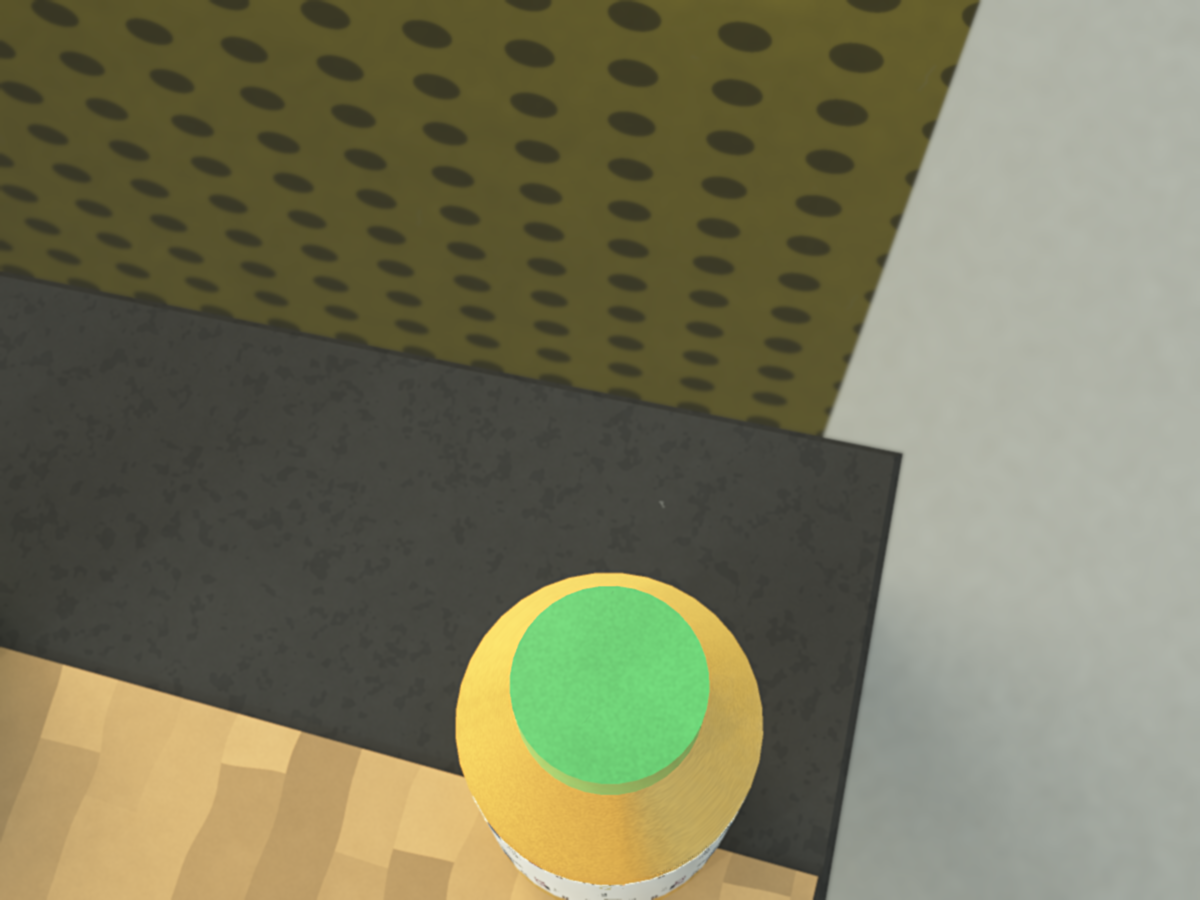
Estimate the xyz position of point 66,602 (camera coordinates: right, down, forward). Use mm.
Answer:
(-117, 33, 397)

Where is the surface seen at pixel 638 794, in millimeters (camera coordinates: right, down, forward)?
(6, 54, 282)

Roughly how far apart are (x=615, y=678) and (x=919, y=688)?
3.207 feet

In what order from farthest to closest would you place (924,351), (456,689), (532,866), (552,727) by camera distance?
(924,351), (456,689), (532,866), (552,727)

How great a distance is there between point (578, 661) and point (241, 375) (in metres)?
0.17

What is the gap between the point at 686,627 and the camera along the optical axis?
273 mm

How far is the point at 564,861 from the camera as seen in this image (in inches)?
11.61

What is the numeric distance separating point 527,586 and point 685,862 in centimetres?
10.4

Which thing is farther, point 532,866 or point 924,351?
point 924,351

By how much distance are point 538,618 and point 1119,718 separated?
3.325ft

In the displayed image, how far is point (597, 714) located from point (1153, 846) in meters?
1.01

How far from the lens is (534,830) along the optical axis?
29.3 centimetres

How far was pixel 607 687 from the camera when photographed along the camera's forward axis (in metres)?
0.27

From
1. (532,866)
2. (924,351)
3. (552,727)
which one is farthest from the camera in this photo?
(924,351)

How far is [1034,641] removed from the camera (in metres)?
1.23

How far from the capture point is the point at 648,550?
400 millimetres

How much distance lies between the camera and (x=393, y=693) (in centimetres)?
39.0

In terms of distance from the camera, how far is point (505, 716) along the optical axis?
0.29 metres

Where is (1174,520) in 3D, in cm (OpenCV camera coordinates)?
(39.8, 4.9, 125.2)

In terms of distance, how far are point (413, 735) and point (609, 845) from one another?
106 mm

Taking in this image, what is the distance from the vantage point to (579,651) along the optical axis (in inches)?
10.71

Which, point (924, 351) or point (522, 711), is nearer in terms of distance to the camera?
point (522, 711)

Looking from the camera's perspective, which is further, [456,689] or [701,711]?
[456,689]
